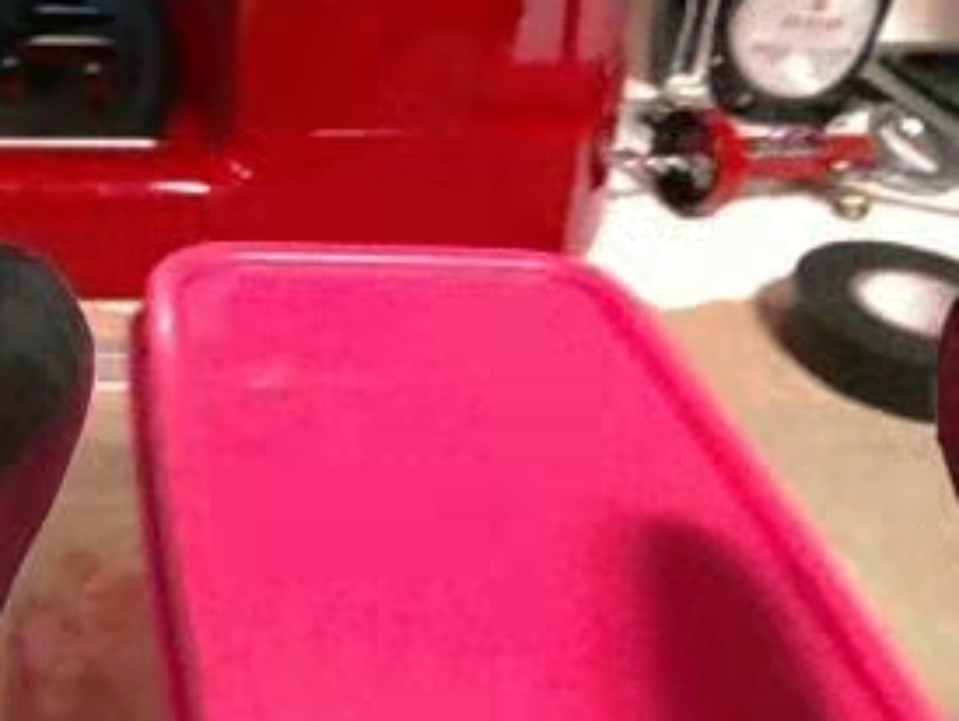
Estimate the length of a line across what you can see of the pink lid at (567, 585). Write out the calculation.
Real size ≈ 6.4 cm
Edge pixels: (158, 650), (822, 545)
Size in the image = sqrt((822 - 158)^2 + (650 - 545)^2) = 672 px
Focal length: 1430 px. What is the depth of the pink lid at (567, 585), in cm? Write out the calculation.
Depth = focal length * real size / size in the image = 1430 * 6.4 / 672 = 13.6 cm
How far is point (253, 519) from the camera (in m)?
0.138
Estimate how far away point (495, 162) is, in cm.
42.0
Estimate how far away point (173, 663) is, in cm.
12.4
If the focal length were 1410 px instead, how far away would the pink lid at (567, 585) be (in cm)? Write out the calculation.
Depth = focal length * real size / size in the image = 1410 * 6.4 / 672 = 13.4 cm
